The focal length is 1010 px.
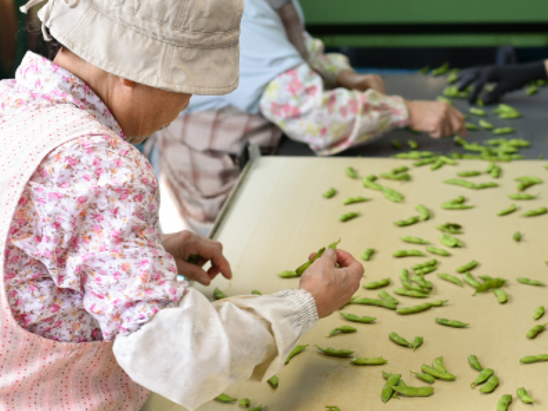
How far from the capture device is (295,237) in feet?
7.25

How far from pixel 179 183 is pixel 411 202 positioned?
956mm

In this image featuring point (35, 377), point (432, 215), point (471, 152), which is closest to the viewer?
point (35, 377)

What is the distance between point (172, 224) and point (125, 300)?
1.81 m

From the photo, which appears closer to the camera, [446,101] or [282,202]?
[282,202]

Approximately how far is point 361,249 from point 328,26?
2.32 metres

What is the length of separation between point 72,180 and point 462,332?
0.77 meters

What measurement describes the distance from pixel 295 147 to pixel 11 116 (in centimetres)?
147

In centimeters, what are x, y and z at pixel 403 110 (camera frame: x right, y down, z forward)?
(36, -27, 283)

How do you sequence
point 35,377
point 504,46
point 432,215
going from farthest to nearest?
point 504,46 > point 432,215 > point 35,377

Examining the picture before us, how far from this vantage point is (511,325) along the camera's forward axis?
5.92 feet

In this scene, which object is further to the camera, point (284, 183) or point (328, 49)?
point (328, 49)

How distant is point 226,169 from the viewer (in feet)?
9.95

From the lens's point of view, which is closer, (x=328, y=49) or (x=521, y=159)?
(x=521, y=159)

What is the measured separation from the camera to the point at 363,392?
1630 millimetres

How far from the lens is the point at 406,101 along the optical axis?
2.87 m

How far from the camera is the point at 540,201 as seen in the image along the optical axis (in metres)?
2.35

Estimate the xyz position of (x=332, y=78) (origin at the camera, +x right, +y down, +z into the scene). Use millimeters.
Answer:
(195, -421, 3346)

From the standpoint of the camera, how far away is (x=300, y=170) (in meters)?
2.59

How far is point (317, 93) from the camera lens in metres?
2.79

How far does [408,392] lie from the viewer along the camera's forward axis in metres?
1.61

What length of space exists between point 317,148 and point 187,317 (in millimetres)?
1463

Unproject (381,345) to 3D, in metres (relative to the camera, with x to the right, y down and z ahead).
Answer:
(0.19, 0.25, 1.78)
